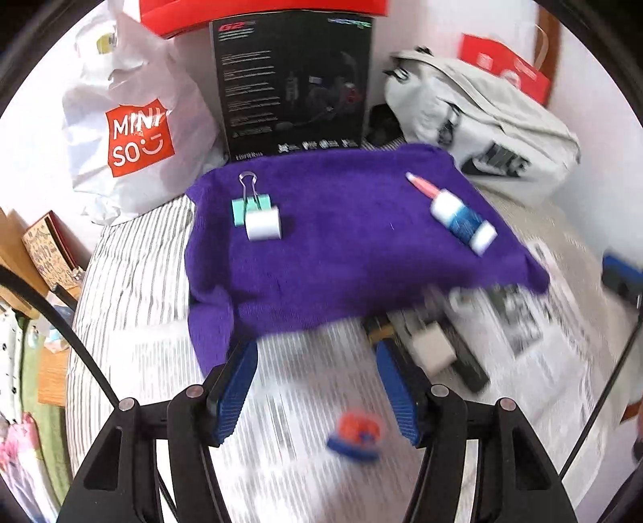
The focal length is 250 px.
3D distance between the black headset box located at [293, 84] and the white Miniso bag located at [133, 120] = 20.4 centimeters
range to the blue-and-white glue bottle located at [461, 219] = 22.4 centimeters
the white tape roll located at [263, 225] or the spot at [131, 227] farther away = The spot at [131, 227]
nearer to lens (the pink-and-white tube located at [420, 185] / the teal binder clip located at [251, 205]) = The teal binder clip
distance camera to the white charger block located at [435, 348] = 15.7 centimeters
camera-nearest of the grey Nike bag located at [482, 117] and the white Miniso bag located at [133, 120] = The white Miniso bag
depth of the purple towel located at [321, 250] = 23.2 centimeters
